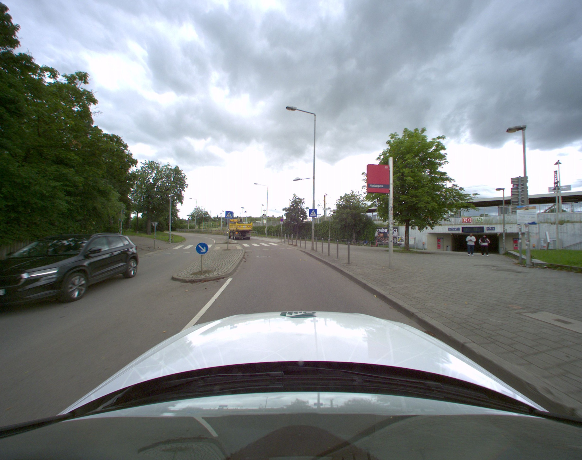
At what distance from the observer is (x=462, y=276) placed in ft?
21.0

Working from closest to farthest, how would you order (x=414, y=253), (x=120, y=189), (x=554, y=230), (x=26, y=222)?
1. (x=26, y=222)
2. (x=414, y=253)
3. (x=120, y=189)
4. (x=554, y=230)

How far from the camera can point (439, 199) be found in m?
16.7

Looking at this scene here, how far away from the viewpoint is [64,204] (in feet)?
28.5

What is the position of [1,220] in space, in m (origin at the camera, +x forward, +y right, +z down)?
(8.12, -10.94, -0.32)

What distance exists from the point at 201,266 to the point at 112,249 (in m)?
3.10

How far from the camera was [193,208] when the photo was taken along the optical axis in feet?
243

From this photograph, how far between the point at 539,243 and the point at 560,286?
27426mm

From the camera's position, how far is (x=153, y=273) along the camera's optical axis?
8.41 meters

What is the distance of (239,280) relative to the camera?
22.0ft

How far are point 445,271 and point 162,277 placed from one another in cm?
956

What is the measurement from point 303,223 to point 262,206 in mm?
15843

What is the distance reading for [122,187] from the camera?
60.1ft

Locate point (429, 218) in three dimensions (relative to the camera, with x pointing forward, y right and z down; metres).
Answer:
(20.36, 12.60, -0.97)

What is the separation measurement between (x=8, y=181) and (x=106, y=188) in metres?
4.05

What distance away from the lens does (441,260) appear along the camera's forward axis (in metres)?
10.9

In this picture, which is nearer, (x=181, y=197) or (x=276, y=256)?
(x=276, y=256)

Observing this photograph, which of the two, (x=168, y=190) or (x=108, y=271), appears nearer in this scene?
(x=108, y=271)

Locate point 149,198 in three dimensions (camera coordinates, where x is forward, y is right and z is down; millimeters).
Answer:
(40173, -26782, -5470)

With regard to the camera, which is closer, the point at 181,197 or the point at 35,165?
the point at 35,165

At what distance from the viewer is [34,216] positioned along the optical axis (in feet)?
29.8

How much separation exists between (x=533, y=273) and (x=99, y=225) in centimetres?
2494

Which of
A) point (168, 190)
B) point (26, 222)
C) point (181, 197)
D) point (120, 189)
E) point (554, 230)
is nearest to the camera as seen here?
point (26, 222)
